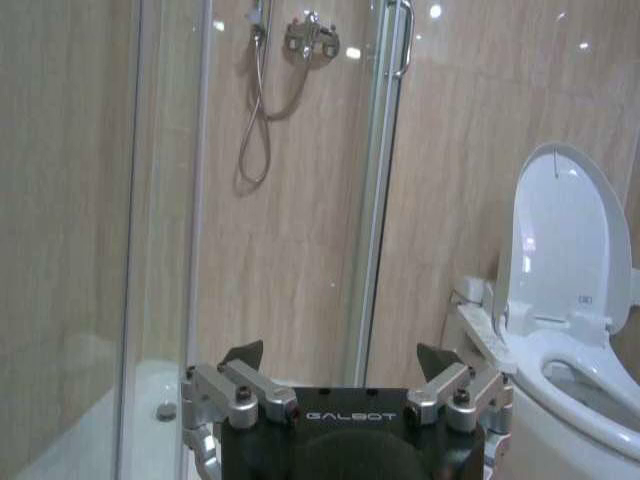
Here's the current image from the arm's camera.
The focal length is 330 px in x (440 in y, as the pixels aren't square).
- the surface at (305, 214) camera distance: 4.3 feet
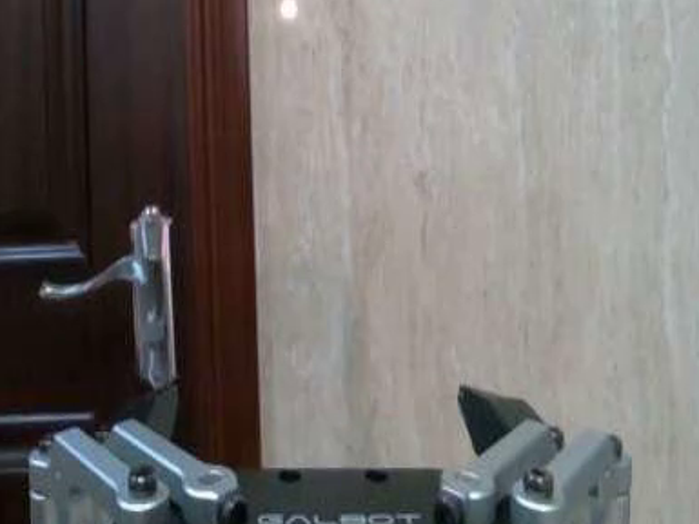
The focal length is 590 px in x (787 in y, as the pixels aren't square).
- the surface at (28, 238) camera distance: 2.0 feet
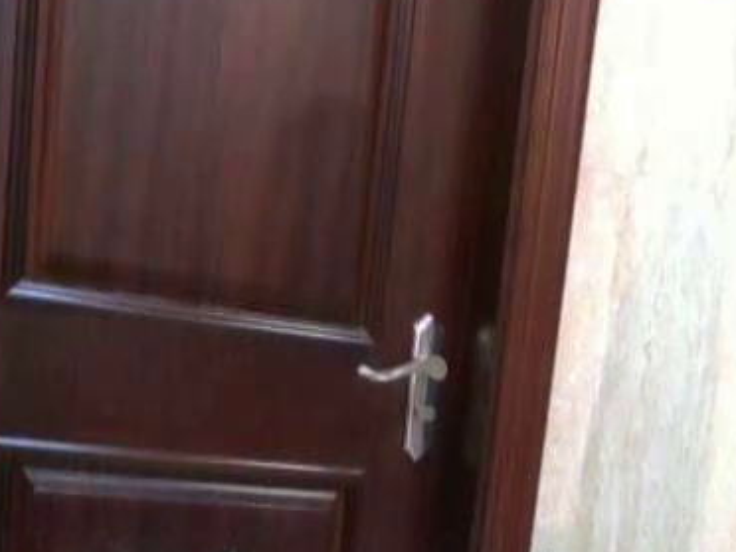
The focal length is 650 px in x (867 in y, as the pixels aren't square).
- the surface at (647, 404) camera distance: 2.8 feet
